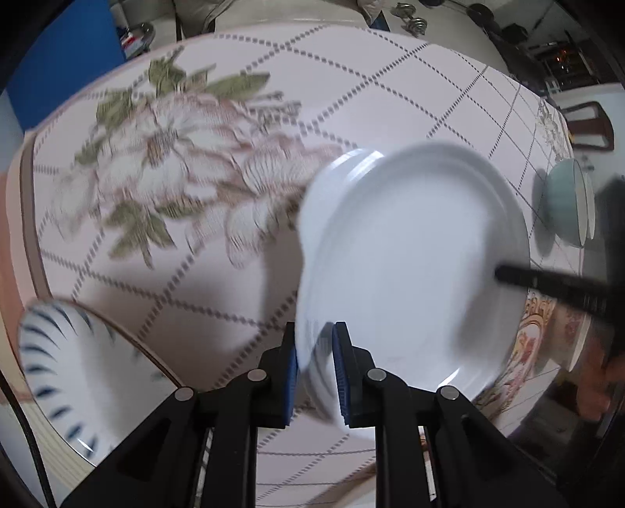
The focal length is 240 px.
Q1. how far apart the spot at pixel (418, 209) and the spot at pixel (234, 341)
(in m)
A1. 0.129 m

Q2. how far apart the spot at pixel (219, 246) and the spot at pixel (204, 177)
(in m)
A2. 0.037 m

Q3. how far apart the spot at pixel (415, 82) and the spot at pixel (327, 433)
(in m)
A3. 0.265 m

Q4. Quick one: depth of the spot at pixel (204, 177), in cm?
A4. 10.7 cm

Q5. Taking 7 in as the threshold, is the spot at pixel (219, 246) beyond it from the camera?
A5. nope

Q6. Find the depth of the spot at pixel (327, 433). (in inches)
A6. 5.7 in

